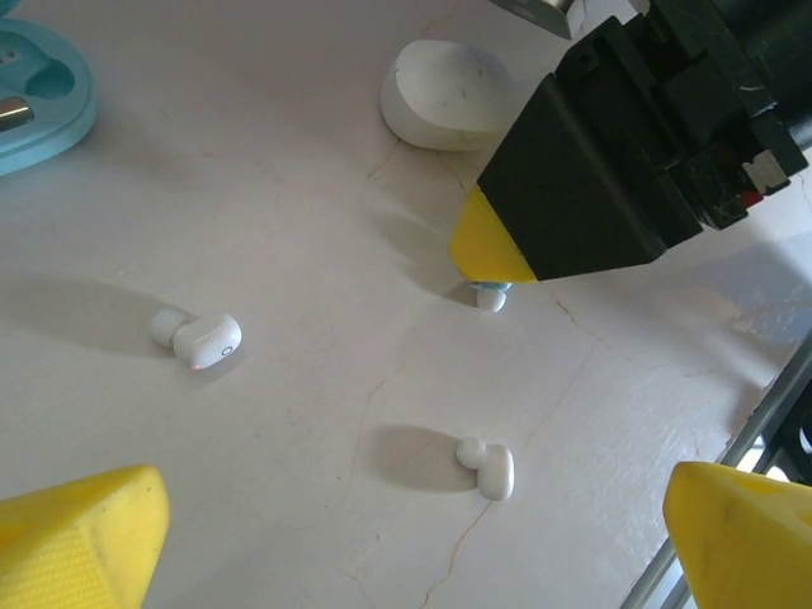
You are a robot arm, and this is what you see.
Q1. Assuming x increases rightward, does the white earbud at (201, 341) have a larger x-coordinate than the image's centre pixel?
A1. No

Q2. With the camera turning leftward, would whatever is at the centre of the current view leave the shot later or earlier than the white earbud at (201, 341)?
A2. Earlier

